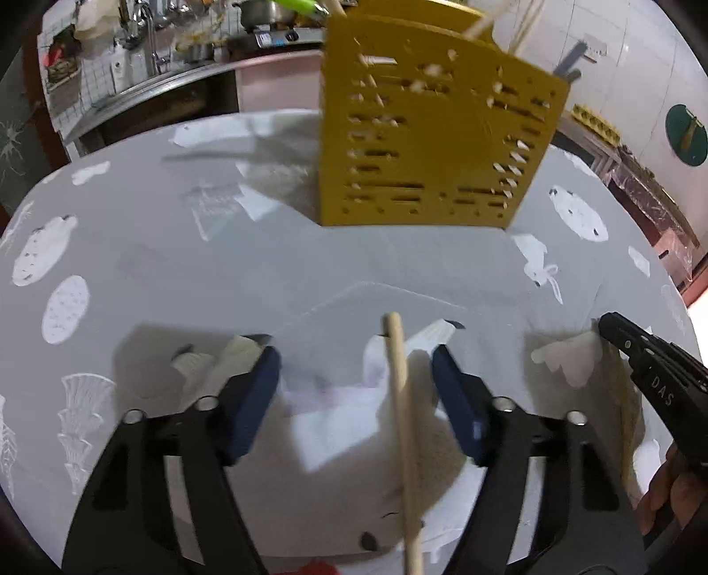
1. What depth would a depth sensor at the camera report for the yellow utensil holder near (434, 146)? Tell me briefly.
Depth: 13.6 cm.
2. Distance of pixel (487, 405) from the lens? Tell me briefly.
7.4 cm, roughly.
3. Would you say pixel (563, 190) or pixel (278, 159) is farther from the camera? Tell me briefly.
Pixel (563, 190), by depth.
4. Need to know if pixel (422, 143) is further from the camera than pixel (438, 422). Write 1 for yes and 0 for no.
1
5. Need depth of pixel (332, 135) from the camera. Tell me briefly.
I'd estimate 12.6 cm.
